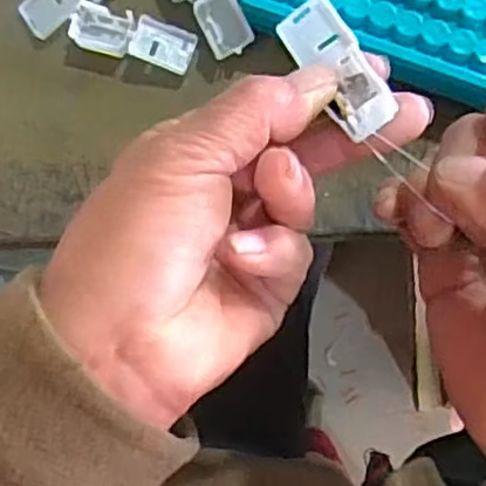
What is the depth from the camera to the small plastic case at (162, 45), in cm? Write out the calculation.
Edge pixels: (131, 33), (193, 57)
True size parallel to the image plane ≈ 2.9 cm
Size in pixels = √((193 - 131)² + (57 - 33)²) = 66 px
Focal length ≈ 730 px
Distance from the camera = focal length × true size / size in pixels = 730 × 2.9 / 66 = 32.1 cm
